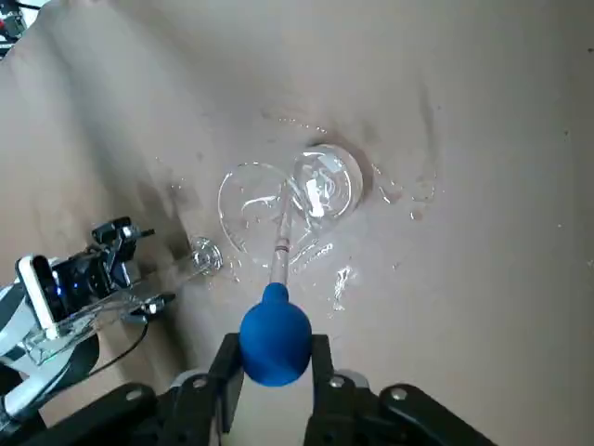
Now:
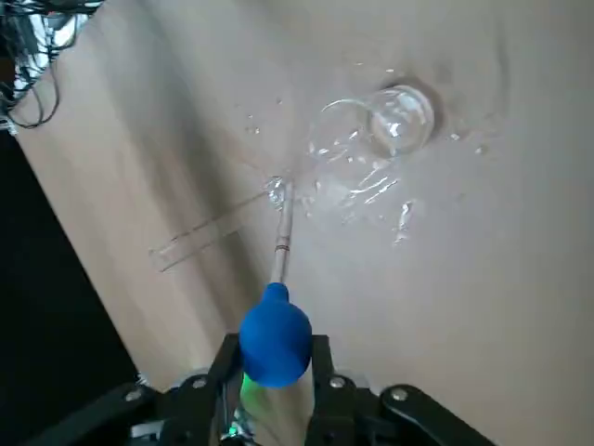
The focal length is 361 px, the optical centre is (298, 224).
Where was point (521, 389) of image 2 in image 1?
out of view
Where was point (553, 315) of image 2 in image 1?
[504, 398]
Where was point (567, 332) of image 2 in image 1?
[521, 417]
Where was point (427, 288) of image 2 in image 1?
[369, 365]
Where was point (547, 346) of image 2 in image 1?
[501, 433]
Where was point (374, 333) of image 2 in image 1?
hidden
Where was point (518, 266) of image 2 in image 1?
[463, 342]
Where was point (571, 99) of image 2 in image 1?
[500, 165]
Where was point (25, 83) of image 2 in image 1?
out of view
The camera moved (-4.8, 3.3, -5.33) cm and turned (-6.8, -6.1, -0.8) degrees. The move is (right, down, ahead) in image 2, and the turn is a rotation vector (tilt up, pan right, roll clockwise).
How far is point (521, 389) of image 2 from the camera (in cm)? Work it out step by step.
Same point in image 1: out of view, so can't triangulate
Depth by eye ~ 47.7 cm
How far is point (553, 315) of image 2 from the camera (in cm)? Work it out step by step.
Same point in image 1: (504, 398)
Lens distortion: small
With the camera's turn undone = (504, 398) rotated by (6.8, 6.1, 0.8) degrees = (544, 361)
Shift in y = 361 - 315 = 46 px
Pixels from centre = 361 - 224 = 137 px
Depth = (focal length * move down - pixels from centre * move ahead) / shift = (361 * 3.3 - 137 * (-5.33)) / 46 = (1191.3 - (-730.21)) / 46 = 1921.51 / 46 = 41.8 cm
